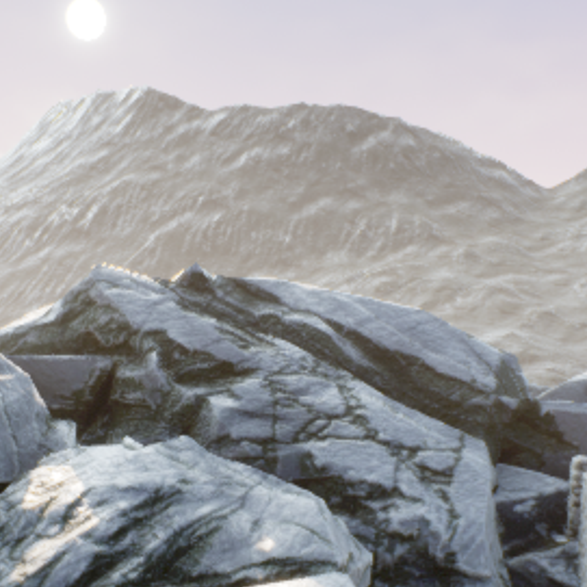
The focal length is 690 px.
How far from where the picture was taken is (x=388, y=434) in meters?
14.9

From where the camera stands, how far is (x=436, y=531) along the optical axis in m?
12.7

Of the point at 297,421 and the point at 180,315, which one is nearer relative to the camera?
the point at 297,421

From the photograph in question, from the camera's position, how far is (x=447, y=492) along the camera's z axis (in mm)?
13683

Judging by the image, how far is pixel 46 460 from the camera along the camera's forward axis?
11.2 meters

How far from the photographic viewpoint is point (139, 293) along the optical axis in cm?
1774

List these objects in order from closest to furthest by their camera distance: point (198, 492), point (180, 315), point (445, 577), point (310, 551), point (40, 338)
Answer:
point (310, 551), point (198, 492), point (445, 577), point (180, 315), point (40, 338)

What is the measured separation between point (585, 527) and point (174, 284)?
11.5 meters

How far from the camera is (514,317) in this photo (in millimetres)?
62958

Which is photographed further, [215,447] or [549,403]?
[549,403]

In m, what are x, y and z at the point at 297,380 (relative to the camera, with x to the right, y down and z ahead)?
(0.02, 2.10, 16.17)

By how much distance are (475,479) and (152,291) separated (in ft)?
29.9

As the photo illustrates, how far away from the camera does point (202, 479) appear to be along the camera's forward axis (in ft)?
35.4

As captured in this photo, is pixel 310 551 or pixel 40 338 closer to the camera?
pixel 310 551

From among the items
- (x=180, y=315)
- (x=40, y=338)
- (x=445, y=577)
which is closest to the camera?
(x=445, y=577)

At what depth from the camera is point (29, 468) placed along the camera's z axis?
10.7 metres

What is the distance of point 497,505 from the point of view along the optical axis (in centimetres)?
1612

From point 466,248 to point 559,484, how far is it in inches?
2680

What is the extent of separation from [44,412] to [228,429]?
12.2ft

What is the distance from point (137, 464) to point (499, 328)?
174 feet

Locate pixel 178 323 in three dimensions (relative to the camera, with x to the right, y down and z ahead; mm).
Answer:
(-2912, 826, 16934)

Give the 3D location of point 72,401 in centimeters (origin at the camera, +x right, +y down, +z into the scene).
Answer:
(-530, 263, 1581)

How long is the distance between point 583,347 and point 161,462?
5164 centimetres
